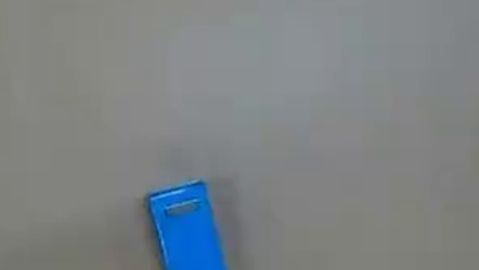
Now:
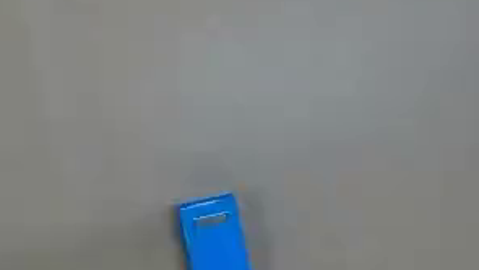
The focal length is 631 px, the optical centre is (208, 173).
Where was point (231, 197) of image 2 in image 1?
[201, 185]
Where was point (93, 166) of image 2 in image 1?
[64, 160]
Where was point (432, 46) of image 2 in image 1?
[399, 27]
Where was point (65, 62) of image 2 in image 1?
[32, 56]
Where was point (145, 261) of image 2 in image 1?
[119, 252]
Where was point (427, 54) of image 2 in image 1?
[395, 36]
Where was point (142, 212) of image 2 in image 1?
[114, 203]
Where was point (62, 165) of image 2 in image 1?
[33, 159]
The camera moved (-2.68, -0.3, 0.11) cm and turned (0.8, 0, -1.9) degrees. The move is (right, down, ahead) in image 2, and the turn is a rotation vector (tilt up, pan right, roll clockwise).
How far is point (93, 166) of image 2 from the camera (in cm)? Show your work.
In image 1: (64, 160)
Lens distortion: small
Corrected for the turn = (64, 160) rotated by (-0.8, 0, 1.9) degrees = (64, 164)
Disparity in x = 64 - 93 = -29 px
Pixels from centre = 64 - 208 = -144 px
Depth = (focal length * move right - pixels from centre * move ahead) / disparity = (631 * (-2.68) - (-144) * 0.11) / (-29) = (-1691.08 - (-15.84)) / (-29) = -1675.24 / (-29) = 57.8 cm
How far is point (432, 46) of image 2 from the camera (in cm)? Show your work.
In image 1: (399, 27)
Lens distortion: small
Corrected for the turn = (399, 27) rotated by (-0.8, 0, 1.9) degrees = (403, 43)
Disparity in x = 403 - 432 = -29 px
Pixels from centre = 403 - 208 = 195 px
Depth = (focal length * move right - pixels from centre * move ahead) / disparity = (631 * (-2.68) - 195 * 0.11) / (-29) = (-1691.08 - 21.45) / (-29) = -1712.53 / (-29) = 59.1 cm
